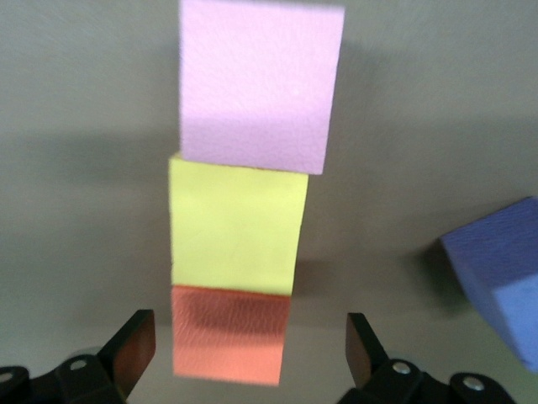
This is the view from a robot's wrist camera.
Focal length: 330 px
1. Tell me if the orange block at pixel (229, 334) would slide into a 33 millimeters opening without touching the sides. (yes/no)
No
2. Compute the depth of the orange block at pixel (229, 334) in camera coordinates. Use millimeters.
About 169 millimeters
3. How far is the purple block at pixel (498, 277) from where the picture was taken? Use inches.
About 6 inches
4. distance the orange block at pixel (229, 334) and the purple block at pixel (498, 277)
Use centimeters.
About 14 centimeters
